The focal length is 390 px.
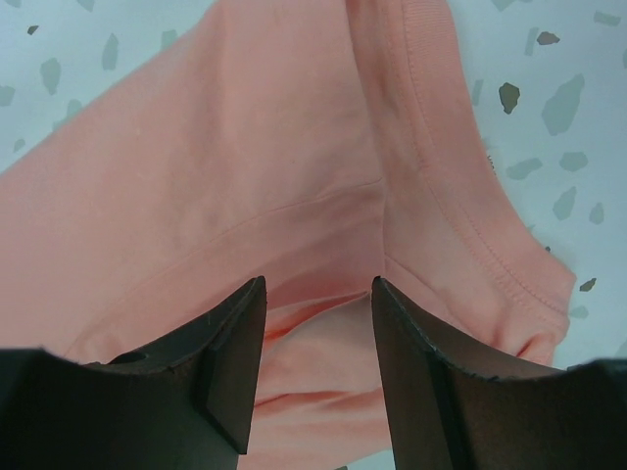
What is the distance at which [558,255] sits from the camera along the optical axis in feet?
0.61

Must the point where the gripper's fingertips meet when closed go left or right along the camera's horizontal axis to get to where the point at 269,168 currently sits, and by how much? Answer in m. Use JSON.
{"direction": "left", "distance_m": 0.023}

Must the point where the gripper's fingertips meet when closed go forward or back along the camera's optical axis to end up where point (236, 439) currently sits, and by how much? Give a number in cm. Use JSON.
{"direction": "back", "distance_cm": 5.0}

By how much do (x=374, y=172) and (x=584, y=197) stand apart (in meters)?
0.10

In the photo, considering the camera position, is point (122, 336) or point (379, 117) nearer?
point (379, 117)

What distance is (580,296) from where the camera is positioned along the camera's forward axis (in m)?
0.19

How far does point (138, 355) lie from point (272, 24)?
0.14 metres

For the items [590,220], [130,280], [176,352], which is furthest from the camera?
[130,280]

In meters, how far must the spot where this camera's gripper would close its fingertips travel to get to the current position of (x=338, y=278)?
0.04

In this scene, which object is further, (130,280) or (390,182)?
(130,280)

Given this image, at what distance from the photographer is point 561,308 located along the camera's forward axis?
18.4 centimetres

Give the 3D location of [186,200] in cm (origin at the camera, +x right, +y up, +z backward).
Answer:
(-6.6, 2.0, -18.7)

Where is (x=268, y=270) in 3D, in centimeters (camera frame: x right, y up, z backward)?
(-2.6, -1.5, -19.3)

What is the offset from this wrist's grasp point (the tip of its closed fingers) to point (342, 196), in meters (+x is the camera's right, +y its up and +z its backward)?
(0.011, 0.039, -0.032)

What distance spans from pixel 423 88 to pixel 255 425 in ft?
0.63

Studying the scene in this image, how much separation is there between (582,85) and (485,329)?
0.12m

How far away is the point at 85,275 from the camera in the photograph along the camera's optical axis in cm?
20.3

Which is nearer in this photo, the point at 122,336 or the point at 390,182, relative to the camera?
the point at 390,182

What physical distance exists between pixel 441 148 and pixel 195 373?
0.14 m

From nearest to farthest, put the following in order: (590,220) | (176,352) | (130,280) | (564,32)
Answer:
(176,352), (564,32), (590,220), (130,280)

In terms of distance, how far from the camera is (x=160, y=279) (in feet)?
0.66

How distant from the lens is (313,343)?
189 millimetres

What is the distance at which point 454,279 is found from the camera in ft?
0.63

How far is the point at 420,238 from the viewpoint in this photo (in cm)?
18.7

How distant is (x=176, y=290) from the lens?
202mm

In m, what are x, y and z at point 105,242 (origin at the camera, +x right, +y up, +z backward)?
(-0.111, -0.001, -0.197)

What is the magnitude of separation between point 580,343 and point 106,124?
261 mm
